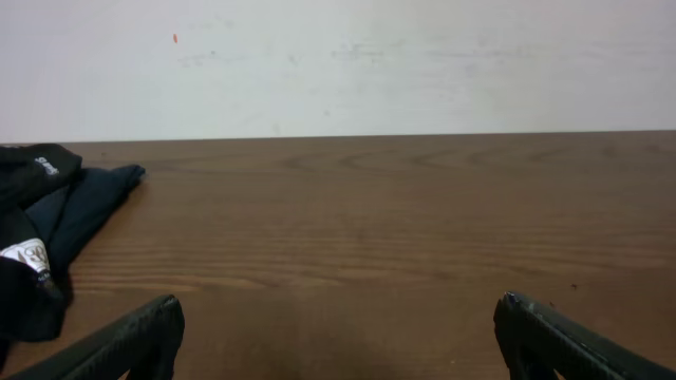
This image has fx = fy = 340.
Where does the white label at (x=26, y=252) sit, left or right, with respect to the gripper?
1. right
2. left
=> 2
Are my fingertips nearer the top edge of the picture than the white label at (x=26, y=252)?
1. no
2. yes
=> 1
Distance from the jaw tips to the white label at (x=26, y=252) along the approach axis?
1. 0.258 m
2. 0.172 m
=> 2
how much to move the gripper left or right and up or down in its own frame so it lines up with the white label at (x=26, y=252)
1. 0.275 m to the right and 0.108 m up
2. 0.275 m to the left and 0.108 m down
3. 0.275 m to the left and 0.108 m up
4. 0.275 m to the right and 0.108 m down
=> 2
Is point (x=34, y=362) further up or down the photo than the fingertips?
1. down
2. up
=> 1
